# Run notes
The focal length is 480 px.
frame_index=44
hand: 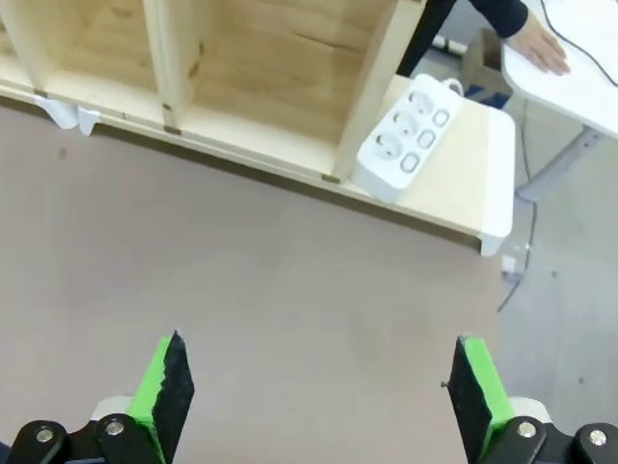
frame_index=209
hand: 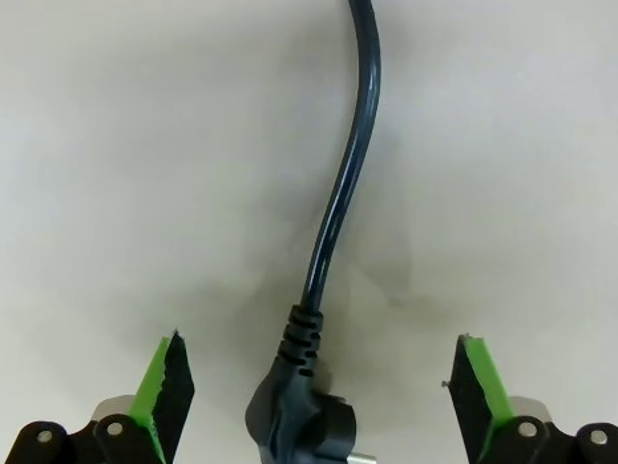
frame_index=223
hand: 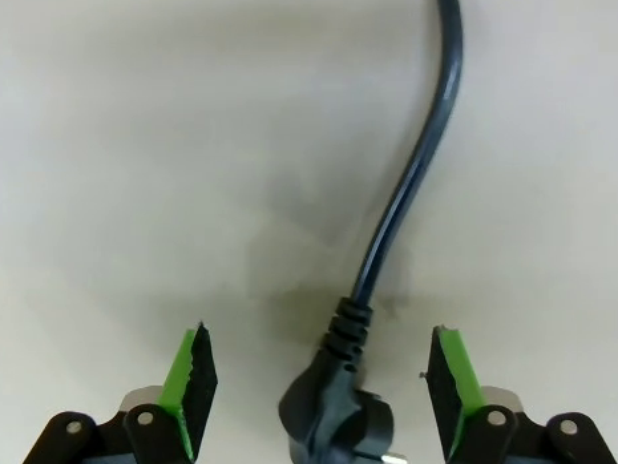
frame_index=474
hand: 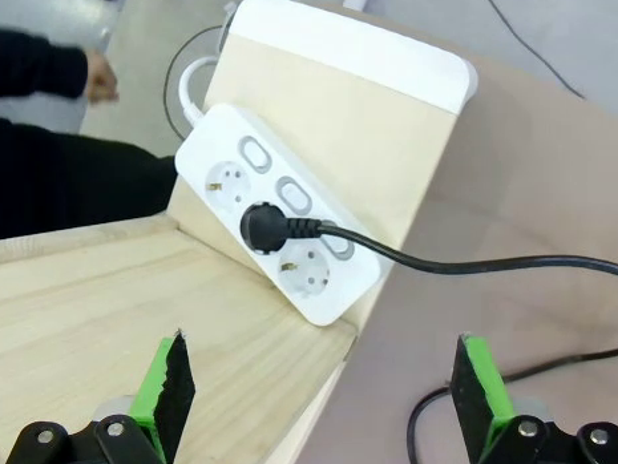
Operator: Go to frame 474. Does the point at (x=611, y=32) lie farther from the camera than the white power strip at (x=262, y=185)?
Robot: yes
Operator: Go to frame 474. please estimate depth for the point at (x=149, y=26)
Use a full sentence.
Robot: The point at (x=149, y=26) sits 1598 millimeters from the camera.
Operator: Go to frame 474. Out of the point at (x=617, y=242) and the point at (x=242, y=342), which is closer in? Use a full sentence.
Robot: Between the point at (x=617, y=242) and the point at (x=242, y=342), the lens is nearest to the point at (x=242, y=342).
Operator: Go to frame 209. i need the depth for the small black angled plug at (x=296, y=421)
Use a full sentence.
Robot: The distance between the lens and the small black angled plug at (x=296, y=421) is 164 millimeters.
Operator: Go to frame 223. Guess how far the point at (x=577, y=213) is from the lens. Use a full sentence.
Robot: The point at (x=577, y=213) lies at roughly 152 millimeters from the camera.
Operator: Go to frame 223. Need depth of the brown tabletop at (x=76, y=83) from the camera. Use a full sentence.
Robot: From the lens, the brown tabletop at (x=76, y=83) is about 146 millimeters away.
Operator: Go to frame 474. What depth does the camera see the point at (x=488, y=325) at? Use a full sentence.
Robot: Along the camera's viewing axis, the point at (x=488, y=325) is 389 millimeters out.
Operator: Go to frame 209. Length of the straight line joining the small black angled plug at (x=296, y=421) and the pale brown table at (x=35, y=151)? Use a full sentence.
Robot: A straight line from the small black angled plug at (x=296, y=421) to the pale brown table at (x=35, y=151) would be 143 millimeters long.
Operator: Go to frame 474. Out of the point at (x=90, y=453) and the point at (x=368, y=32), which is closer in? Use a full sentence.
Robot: Between the point at (x=90, y=453) and the point at (x=368, y=32), the one closer to the camera is the point at (x=90, y=453).
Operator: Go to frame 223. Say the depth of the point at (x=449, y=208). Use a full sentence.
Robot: From where the picture was taken, the point at (x=449, y=208) is about 155 millimeters away.
